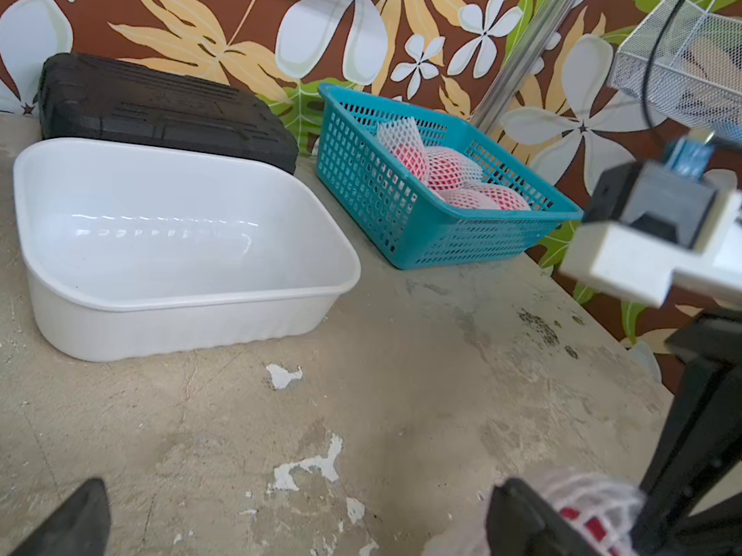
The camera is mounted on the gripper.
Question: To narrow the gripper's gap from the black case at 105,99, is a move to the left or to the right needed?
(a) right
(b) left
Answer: b

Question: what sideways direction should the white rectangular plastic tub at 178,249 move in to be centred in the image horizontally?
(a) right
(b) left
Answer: a

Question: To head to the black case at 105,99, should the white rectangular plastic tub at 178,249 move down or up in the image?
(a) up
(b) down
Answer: a

